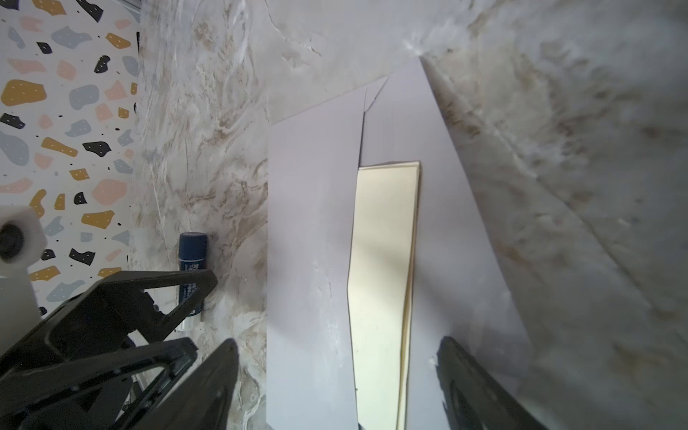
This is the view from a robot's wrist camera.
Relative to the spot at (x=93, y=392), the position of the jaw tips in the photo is higher.
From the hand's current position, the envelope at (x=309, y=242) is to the left.
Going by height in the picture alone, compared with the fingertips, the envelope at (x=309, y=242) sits higher.
